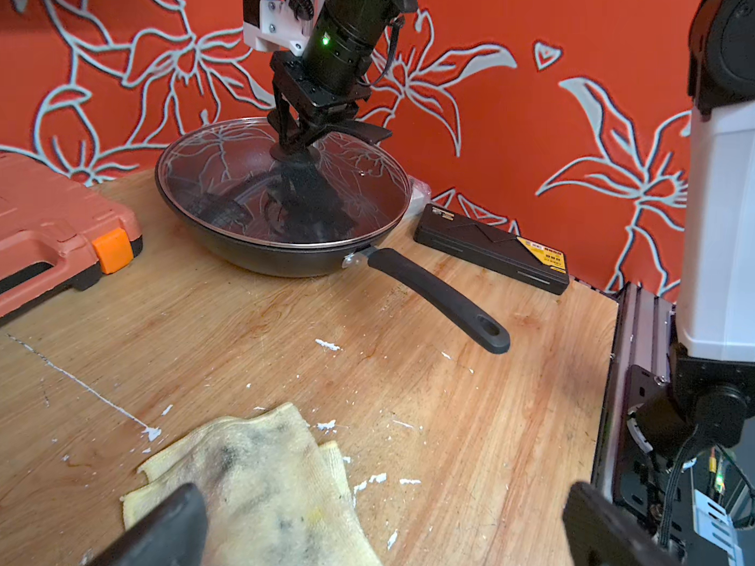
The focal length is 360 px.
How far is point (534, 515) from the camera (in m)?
0.322
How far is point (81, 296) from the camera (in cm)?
37.8
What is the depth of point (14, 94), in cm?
42.2
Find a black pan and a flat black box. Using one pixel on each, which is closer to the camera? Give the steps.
Black pan: at (286, 259), depth ≈ 39.4 cm
Flat black box: at (487, 247), depth ≈ 57.4 cm
Depths: 39.4 < 57.4
Answer: black pan
